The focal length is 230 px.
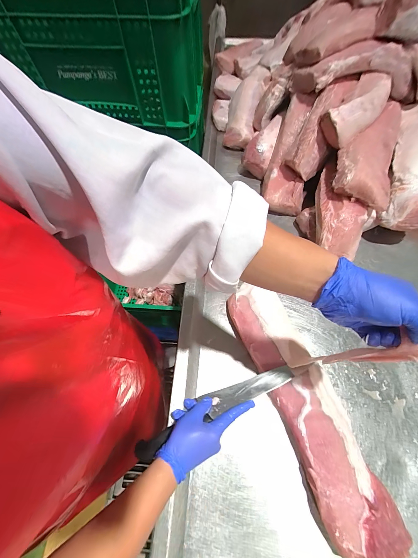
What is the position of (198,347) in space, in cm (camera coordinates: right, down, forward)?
(-2.5, 15.2, 52.2)

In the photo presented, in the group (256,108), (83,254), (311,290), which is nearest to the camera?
(311,290)

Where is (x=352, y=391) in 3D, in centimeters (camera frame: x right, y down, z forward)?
(30.1, 23.6, 49.2)

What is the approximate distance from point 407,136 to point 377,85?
0.545 ft

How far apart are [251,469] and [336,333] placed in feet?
1.096

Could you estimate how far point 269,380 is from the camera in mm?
448

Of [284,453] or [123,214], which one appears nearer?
[123,214]

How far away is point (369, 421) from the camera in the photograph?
466mm

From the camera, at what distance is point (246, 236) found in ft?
0.784

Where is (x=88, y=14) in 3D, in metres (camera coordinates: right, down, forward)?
(-0.248, -0.546, 0.484)

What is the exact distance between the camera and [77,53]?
544mm

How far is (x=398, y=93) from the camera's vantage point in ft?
2.468

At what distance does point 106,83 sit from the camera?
59.2 cm

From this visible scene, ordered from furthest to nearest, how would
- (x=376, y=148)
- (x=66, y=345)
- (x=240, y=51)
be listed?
(x=240, y=51) → (x=376, y=148) → (x=66, y=345)

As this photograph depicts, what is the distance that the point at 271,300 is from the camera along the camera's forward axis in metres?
0.525

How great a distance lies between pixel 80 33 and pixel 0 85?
54.9 centimetres

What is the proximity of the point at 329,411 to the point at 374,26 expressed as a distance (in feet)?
3.125

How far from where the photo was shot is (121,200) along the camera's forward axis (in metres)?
0.211

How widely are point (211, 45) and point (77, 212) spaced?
7.820 feet

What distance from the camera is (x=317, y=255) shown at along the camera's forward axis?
252 millimetres

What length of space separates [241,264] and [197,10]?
78.3cm

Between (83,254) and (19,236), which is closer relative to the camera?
(19,236)

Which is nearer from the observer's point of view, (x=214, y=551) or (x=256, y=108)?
(x=214, y=551)
